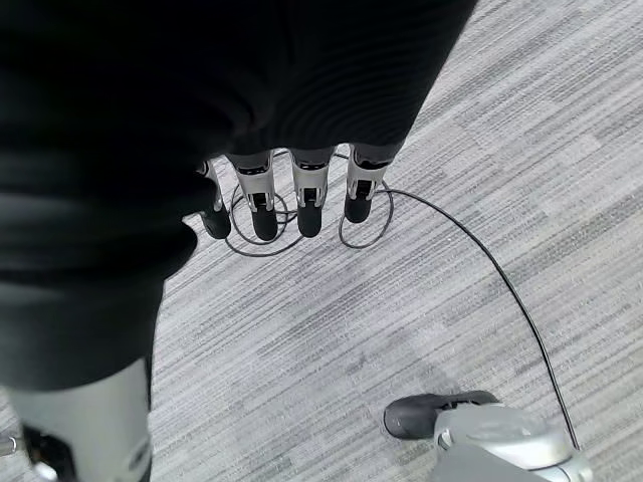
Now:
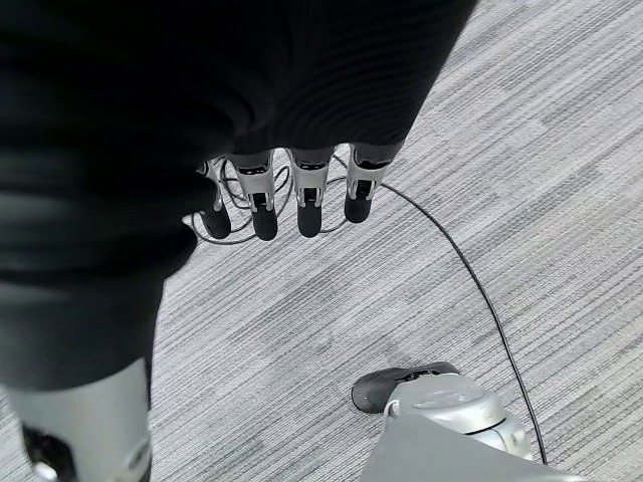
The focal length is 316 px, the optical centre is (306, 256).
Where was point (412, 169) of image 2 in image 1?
[452, 184]
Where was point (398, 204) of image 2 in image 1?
[436, 221]
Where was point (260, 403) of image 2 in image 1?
[289, 420]
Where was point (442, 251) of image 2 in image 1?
[484, 272]
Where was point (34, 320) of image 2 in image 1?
on the gripper
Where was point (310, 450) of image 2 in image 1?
[340, 472]
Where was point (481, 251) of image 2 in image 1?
[527, 274]
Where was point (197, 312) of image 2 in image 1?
[227, 324]
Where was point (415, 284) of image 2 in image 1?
[454, 306]
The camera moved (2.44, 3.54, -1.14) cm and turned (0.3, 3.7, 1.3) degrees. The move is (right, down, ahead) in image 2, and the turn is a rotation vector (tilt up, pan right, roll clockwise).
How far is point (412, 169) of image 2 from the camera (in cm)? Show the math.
In image 1: (452, 184)
Lens distortion: small
Corrected for the turn = (452, 184) rotated by (-0.3, -3.7, -1.3) degrees = (426, 185)
Parallax in y = 185 − 169 = 16 px
Pixels from centre = 185 − 256 = -71 px
Depth = (focal length × move down − pixels from centre × move ahead) ÷ parallax = (316 × 3.54 − (-71) × (-1.14)) ÷ 16 = (1118.64 − 80.94) ÷ 16 = 1037.7 ÷ 16 = 64.9 cm
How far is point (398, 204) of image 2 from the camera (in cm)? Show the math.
In image 1: (436, 221)
Lens distortion: small
Corrected for the turn = (436, 221) rotated by (-0.3, -3.7, -1.3) degrees = (412, 221)
Parallax in y = 221 − 204 = 17 px
Pixels from centre = 221 − 256 = -35 px
Depth = (focal length × move down − pixels from centre × move ahead) ÷ parallax = (316 × 3.54 − (-35) × (-1.14)) ÷ 17 = (1118.64 − 39.9) ÷ 17 = 1078.74 ÷ 17 = 63.5 cm
